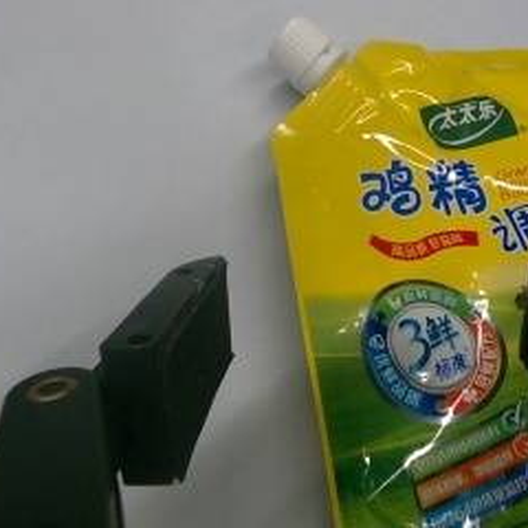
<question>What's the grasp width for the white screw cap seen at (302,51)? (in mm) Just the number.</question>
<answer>22</answer>
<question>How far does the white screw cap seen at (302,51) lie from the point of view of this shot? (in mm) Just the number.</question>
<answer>164</answer>
